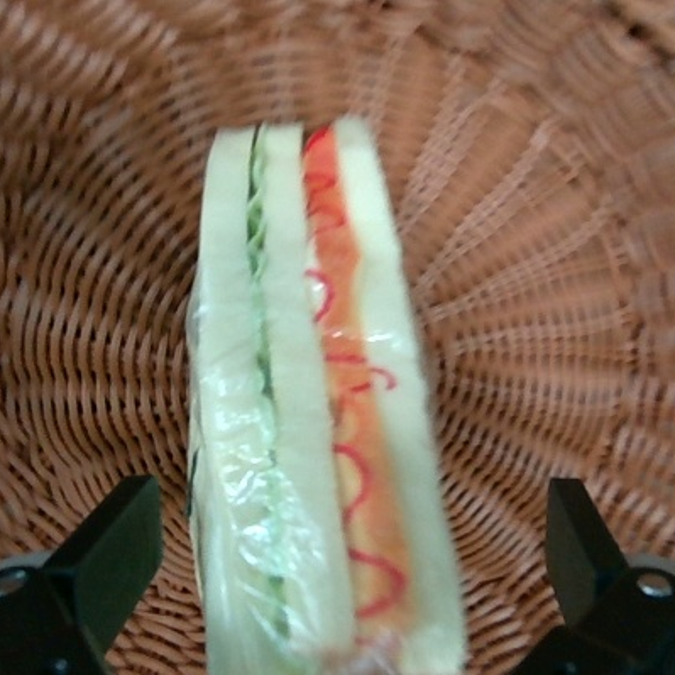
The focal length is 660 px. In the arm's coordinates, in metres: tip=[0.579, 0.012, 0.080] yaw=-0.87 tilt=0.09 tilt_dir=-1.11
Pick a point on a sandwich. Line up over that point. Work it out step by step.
Sandwich: at (313, 422)
Going straight down, the gripper lands at: (358, 487)
Gap right in the image: about -0.009 m
Gap up in the image: about 0.025 m
Image right, in the arm's axes = (cos(yaw), sin(yaw)) = (cos(-0.87), sin(-0.87)) = (0.645, -0.764)
Image up, in the arm's axes = (-sin(yaw), cos(yaw)) = (0.764, 0.645)
Move = gap right * image right + gap up * image up = -0.009 * (0.645, -0.764) + 0.025 * (0.764, 0.645) = (0.013, 0.023) m
Goal = tip + move = (0.579, 0.012) + (0.013, 0.023) = (0.592, 0.035) m
Distance to move = sqrt(0.013^2 + 0.023^2) = 0.026 m
Lined up before moving (within 0.02 m)? 0.026 >= 0.02, so no
